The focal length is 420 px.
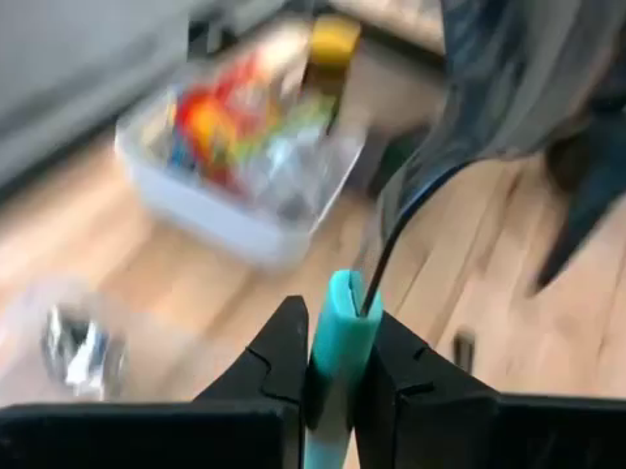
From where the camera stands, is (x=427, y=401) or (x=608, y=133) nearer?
(x=427, y=401)

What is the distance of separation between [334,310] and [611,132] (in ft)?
0.61

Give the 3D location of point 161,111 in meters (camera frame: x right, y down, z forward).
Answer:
(-0.151, -0.122, 0.408)

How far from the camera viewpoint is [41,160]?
412 millimetres

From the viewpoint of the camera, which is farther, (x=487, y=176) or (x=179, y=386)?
(x=487, y=176)

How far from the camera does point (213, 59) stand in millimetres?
581

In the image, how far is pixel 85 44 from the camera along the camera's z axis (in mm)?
518

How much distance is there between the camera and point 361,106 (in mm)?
575

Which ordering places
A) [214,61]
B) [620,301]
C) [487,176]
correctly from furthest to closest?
1. [214,61]
2. [487,176]
3. [620,301]

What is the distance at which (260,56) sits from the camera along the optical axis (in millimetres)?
606

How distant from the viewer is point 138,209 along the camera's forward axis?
0.42m

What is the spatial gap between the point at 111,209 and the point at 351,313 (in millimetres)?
398

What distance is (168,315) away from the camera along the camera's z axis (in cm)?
35.7

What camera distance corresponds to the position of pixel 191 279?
382mm

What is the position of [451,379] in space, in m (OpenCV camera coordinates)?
(0.021, 0.022, 0.066)

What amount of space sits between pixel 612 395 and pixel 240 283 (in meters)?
0.34

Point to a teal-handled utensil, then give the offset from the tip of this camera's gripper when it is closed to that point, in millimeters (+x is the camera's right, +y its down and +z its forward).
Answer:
[335, 341], offset (3, -1, -34)

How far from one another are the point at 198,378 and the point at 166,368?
0.03 m
